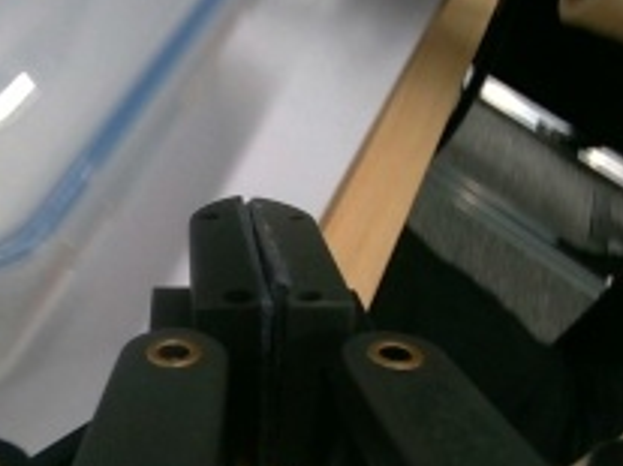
How much deeper does point (612, 208) sit in the image than point (477, 461)? [meters] Number only.
=> 1.49
Can you see whether point (67, 425) or point (504, 242) is farther from the camera?
=> point (504, 242)
Need depth of point (452, 202) from the camera. [meters] Number only.
=> 1.30
Camera distance of point (510, 187)? [meters] Number only.
=> 1.42
